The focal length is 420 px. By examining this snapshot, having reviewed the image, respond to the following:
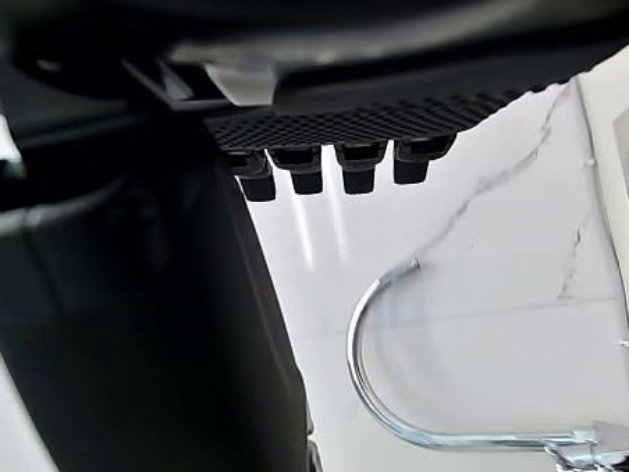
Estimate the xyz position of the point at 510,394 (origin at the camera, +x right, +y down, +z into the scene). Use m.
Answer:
(0.231, 0.188, 0.474)

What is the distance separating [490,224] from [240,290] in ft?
1.560

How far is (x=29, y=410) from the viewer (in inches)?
2.05

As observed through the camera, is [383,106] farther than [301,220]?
No

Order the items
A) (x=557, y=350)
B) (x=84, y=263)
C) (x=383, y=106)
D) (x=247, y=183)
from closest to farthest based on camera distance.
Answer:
(x=84, y=263) → (x=383, y=106) → (x=247, y=183) → (x=557, y=350)

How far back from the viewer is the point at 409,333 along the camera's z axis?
0.514 meters

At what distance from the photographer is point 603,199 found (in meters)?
0.439

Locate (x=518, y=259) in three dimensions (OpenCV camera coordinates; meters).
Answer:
(0.237, 0.027, 0.471)

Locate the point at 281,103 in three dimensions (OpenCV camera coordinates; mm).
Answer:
(-5, -20, 65)

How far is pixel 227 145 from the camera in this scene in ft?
0.265

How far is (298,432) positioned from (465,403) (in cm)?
49.1

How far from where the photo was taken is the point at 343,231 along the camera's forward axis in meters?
0.546

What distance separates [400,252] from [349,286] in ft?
0.259

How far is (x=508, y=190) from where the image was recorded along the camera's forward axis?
47.5cm

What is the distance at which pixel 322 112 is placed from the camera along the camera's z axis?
0.232 feet

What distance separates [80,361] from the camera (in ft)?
0.163

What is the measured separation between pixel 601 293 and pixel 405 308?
0.714ft

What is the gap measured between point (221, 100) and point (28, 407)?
0.154ft

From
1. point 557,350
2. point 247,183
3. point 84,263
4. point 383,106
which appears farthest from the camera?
point 557,350

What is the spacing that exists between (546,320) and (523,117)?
0.767ft

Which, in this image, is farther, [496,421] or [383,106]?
[496,421]

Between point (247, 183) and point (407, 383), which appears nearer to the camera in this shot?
point (247, 183)

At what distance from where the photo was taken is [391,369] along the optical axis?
1.714 ft
